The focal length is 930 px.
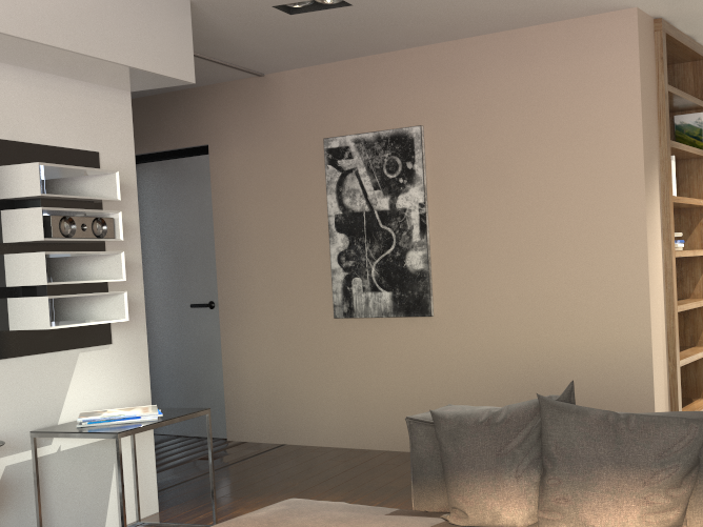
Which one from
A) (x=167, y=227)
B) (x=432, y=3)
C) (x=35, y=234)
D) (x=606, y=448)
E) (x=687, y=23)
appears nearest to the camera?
(x=606, y=448)

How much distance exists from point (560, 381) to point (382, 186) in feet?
5.45

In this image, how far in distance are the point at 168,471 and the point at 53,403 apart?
5.49 feet

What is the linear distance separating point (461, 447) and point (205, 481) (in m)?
3.12

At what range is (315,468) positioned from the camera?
5.56 m

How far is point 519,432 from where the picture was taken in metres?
2.56

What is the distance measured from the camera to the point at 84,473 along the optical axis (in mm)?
4423

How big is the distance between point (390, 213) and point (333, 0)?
1.50 m

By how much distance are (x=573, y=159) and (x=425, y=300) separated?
1270 mm

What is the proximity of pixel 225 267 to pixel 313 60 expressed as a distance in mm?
1611

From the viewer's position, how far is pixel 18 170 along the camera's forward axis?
406 centimetres

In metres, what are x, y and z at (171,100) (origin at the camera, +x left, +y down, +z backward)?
(1.26, -1.16, -6.98)

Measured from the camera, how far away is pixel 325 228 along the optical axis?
6170 mm

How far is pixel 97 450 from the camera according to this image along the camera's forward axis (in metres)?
4.50

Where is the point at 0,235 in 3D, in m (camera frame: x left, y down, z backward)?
(1.42, -0.11, -4.10)

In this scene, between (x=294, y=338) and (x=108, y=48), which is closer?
(x=108, y=48)

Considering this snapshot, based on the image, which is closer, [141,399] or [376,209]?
[141,399]

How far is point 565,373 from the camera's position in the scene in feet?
16.9

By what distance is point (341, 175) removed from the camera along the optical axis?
6040 millimetres

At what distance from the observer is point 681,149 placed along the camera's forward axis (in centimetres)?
533

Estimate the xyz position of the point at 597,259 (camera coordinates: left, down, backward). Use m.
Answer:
(-1.36, -0.03, -5.02)

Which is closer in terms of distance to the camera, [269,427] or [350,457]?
[350,457]

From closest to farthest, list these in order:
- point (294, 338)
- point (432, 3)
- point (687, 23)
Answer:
point (432, 3), point (687, 23), point (294, 338)
